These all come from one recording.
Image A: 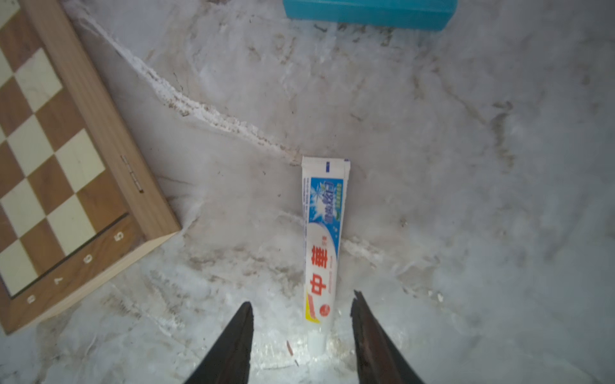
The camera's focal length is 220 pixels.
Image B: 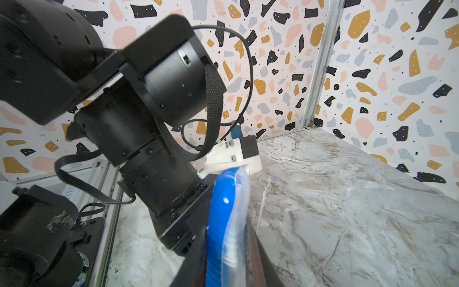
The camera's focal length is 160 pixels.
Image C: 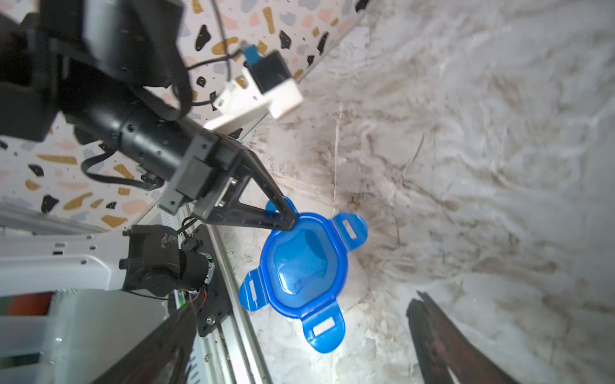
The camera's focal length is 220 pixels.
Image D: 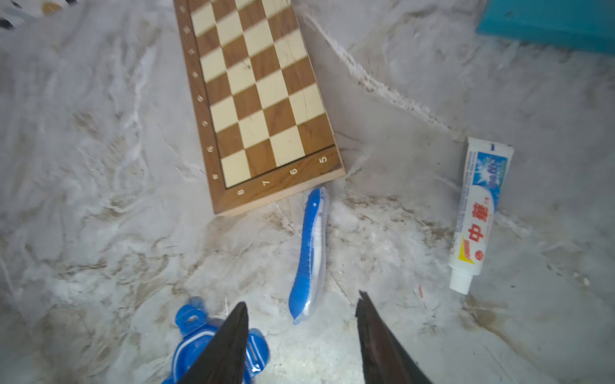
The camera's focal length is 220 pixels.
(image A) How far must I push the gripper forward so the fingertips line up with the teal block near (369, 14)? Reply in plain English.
The teal block near (369, 14): 84 mm.
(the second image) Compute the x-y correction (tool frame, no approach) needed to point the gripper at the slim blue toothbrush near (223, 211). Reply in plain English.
Move 2 mm to the left and 25 mm up.
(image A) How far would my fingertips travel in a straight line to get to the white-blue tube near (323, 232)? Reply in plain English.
41 mm away.
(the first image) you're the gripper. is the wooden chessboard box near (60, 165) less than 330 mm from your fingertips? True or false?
true
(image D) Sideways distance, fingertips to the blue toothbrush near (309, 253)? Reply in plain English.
I'd say 4 mm to the right.
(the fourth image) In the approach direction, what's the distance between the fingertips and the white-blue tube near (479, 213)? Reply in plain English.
64 mm in the pointing direction.
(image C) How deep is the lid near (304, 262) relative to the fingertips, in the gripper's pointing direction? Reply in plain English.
Roughly 82 mm.
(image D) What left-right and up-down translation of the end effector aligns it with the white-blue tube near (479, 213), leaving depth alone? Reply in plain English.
About 120 mm to the right and 9 mm up.
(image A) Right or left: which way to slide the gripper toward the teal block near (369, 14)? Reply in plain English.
Right, as far as I can tell.
